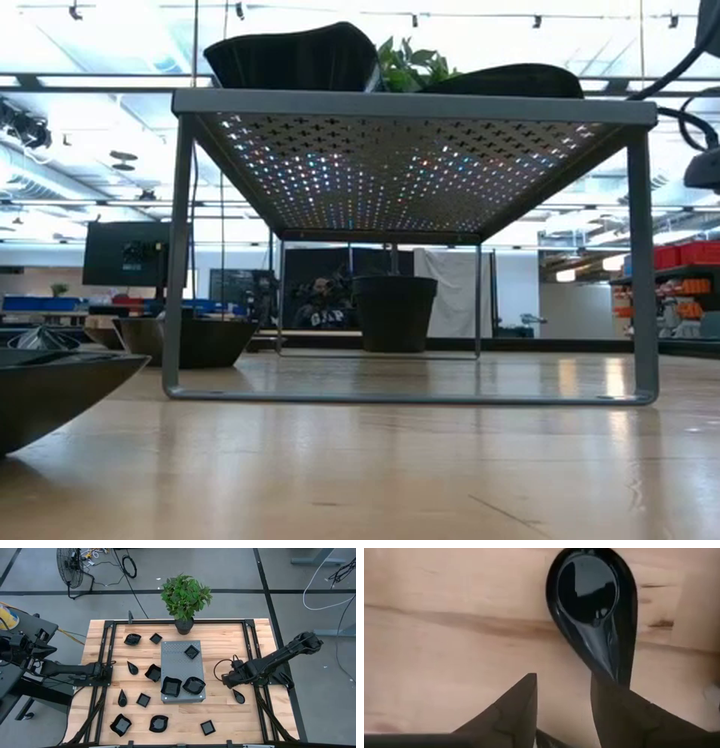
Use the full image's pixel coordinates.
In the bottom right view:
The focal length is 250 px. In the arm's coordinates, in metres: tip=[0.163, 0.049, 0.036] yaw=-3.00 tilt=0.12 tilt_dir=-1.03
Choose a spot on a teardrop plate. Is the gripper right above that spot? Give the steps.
Teardrop plate: pixel (593, 605)
Going straight down, the gripper lands at: (562, 651)
Error right in the image ≈ 0.017 m
Error up in the image ≈ 0.030 m
Image right, in the arm's axes = (cos(yaw), sin(yaw)) = (cos(-3.00), sin(-3.00)) = (-0.990, -0.141)
Image up, in the arm's axes = (-sin(yaw), cos(yaw)) = (0.141, -0.990)
Move = error right × image right + error up × image up = 0.017 × (-0.990, -0.141) + 0.030 × (0.141, -0.990) = (-0.013, -0.032) m
Target = tip + move = (0.163, 0.049) + (-0.013, -0.032) = (0.150, 0.017) m
Length of the move = √((-0.013)² + (-0.032)²) = 0.035 m
Lined up (within 0.02 m)? 0.035 ≥ 0.02, so no
